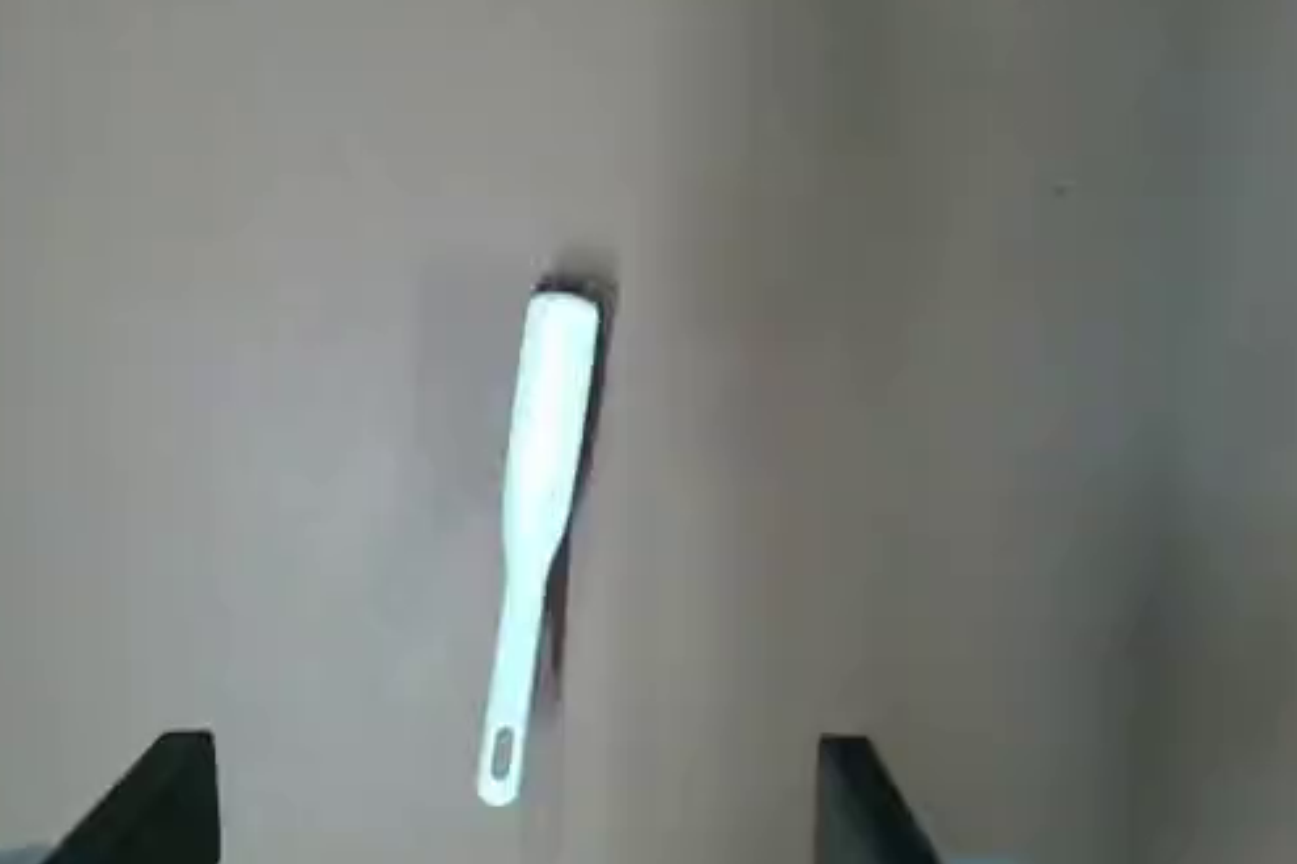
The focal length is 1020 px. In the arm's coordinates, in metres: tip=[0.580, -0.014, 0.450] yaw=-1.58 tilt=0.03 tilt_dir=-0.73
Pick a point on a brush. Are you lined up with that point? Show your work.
Brush: pixel (534, 523)
Spot straight below the gripper: (562, 435)
Error right in the picture ≈ -0.016 m
Error up in the picture ≈ -0.050 m
Picture right, in the arm's axes = (cos(yaw), sin(yaw)) = (cos(-1.58), sin(-1.58)) = (-0.009, -1.000)
Picture up, in the arm's axes = (-sin(yaw), cos(yaw)) = (1.000, -0.009)
Move = error right × picture right + error up × picture up = -0.016 × (-0.009, -1.000) + (-0.050) × (1.000, -0.009) = (-0.050, 0.016) m
Target = tip + move = (0.580, -0.014) + (-0.050, 0.016) = (0.530, 0.002) m
Distance to move = √((-0.050)² + 0.016²) = 0.052 m
Lined up (within 0.02 m)? 0.052 ≥ 0.02, so no
